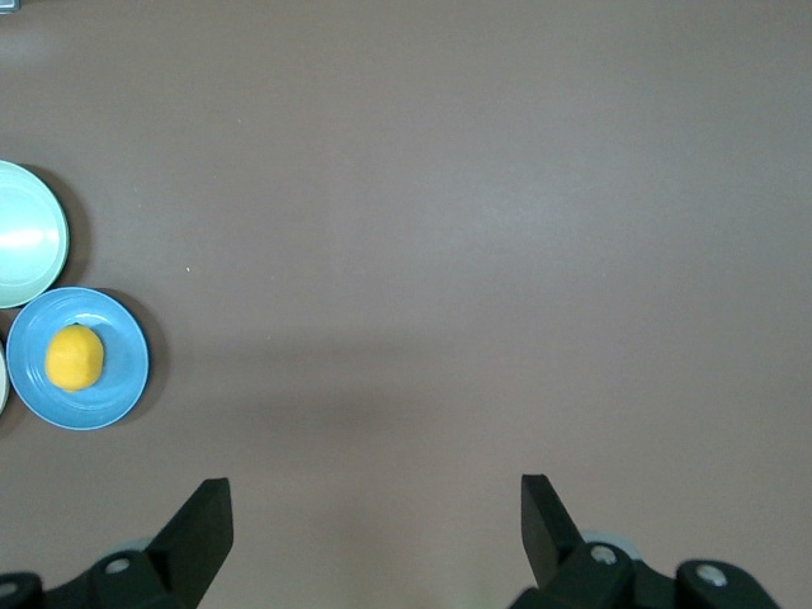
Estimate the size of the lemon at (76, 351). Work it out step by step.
Physical span ≈ 8.7 cm
Edge pixels: (64, 390), (85, 326)
Apparent span = sqrt((85 - 64)^2 + (390 - 326)^2) = 67 px
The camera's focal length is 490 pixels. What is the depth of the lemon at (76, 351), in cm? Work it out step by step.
Depth = focal length * physical span / apparent span = 490 * 8.7 / 67 = 63.6 cm
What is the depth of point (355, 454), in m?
0.69
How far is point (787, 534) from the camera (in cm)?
66.9
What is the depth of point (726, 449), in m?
0.66
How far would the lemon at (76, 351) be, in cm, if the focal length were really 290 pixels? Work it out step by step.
Depth = focal length * physical span / apparent span = 290 * 8.7 / 67 = 37.7 cm
